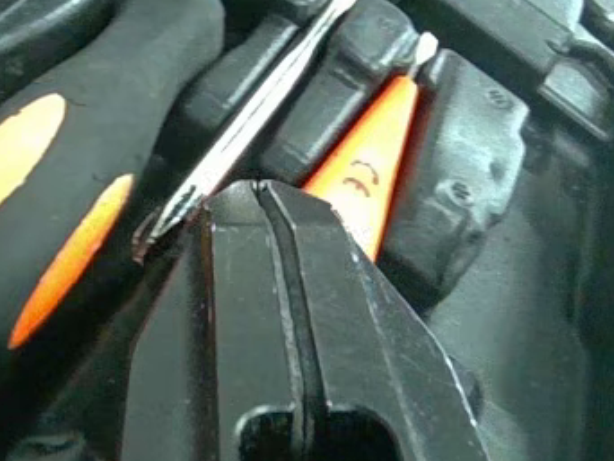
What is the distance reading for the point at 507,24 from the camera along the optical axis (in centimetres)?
15.8

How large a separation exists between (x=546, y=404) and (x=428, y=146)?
0.165 feet

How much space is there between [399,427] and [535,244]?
101 millimetres

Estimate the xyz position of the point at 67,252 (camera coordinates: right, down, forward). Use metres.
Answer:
(-0.029, 0.003, 0.083)

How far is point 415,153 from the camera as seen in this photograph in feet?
0.41

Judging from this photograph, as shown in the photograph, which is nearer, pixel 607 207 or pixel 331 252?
pixel 331 252

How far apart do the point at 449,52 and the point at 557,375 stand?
6.3cm

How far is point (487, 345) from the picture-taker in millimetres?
134

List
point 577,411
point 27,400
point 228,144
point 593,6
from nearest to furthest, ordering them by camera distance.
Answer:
point 27,400 < point 228,144 < point 577,411 < point 593,6

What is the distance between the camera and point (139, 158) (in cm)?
9.6

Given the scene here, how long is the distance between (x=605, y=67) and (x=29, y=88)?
0.14m

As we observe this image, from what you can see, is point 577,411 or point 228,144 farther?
point 577,411

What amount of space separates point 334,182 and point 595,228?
7.2 cm

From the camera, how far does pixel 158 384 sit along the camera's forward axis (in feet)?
0.20

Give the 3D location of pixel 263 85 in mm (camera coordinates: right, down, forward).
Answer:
(-7, -24, 117)

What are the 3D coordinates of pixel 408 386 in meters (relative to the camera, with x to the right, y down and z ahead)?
(0.008, 0.013, 0.063)

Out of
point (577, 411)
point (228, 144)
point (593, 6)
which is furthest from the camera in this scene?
point (593, 6)

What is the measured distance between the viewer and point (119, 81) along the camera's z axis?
0.317 feet

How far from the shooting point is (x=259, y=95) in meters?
0.12

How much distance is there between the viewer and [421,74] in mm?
136

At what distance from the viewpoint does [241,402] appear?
0.188 ft

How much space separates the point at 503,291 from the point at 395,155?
38 mm

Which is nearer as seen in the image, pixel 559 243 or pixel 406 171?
pixel 406 171
